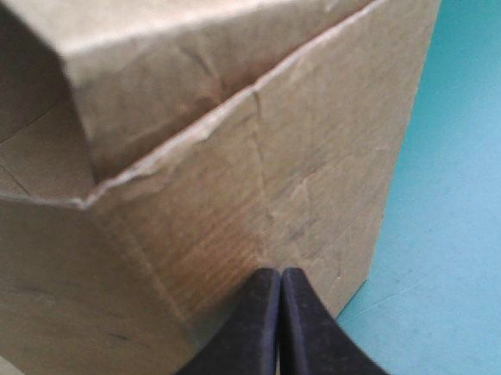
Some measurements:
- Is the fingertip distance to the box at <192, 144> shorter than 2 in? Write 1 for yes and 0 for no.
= 0
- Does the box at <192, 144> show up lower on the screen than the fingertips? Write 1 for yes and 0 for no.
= 0
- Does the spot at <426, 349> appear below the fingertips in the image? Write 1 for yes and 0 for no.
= 1
